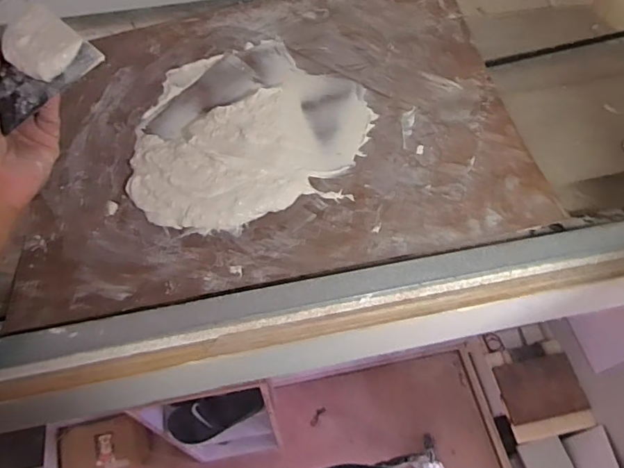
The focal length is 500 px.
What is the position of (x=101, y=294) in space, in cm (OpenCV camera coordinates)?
(-18.6, 5.4, 43.9)

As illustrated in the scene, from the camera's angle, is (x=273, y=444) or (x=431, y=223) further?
(x=273, y=444)

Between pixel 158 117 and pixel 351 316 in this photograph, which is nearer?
pixel 351 316

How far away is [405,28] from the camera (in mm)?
605

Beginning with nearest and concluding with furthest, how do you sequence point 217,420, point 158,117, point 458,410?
point 158,117 → point 217,420 → point 458,410

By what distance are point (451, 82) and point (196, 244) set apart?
0.346m

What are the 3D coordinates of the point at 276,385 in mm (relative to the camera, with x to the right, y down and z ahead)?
(-126, 542, 1780)

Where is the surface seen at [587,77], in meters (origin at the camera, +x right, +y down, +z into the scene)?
(0.329, -0.187, 0.593)

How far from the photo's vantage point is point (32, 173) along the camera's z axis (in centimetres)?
39.0

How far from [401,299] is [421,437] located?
1.698 m

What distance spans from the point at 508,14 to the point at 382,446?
5.469 ft

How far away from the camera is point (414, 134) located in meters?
0.547

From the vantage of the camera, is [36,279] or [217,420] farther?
[217,420]

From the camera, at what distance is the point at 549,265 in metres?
0.441

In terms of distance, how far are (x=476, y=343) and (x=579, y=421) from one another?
462 millimetres

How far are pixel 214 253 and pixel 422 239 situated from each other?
0.199m

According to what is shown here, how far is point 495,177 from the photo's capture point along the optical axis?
518 millimetres

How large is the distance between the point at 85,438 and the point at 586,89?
5.620ft

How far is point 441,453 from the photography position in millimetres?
1893

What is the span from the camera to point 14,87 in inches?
15.21

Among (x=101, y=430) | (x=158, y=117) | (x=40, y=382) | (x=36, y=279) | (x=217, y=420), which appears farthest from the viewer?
(x=101, y=430)

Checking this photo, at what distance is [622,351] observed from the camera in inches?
66.34

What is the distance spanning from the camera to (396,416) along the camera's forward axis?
1.942 m
